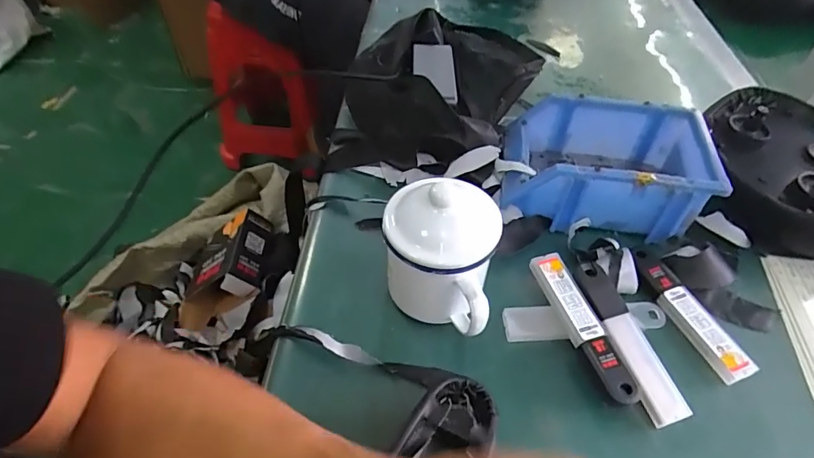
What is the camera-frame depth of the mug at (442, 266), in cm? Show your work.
Opposite edges: (462, 180), (462, 334)
True size parallel to the image plane ≈ 11.4 cm
Apparent size = 334 − 180 = 154 px
Focal length ≈ 480 px
Depth = focal length × true size / apparent size = 480 × 11.4 / 154 = 35.5 cm
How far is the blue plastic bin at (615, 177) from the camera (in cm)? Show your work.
Opposite edges: (502, 156), (729, 182)
True size parallel to the image plane ≈ 21.8 cm
Apparent size = √((729 − 502)² + (182 − 156)²) = 228 px
Depth = focal length × true size / apparent size = 480 × 21.8 / 228 = 45.9 cm
